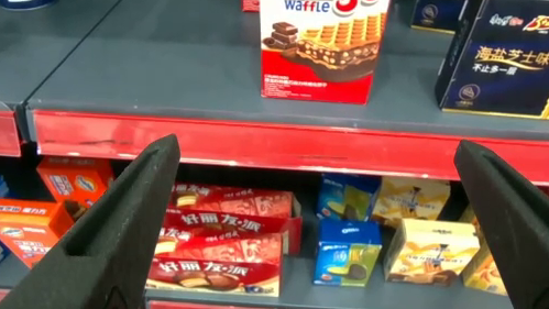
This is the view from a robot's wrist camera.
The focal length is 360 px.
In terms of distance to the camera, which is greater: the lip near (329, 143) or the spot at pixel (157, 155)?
the lip near (329, 143)
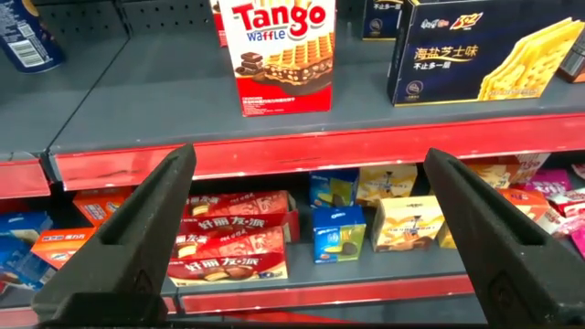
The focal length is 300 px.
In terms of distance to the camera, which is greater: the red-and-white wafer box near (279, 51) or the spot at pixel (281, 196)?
the spot at pixel (281, 196)
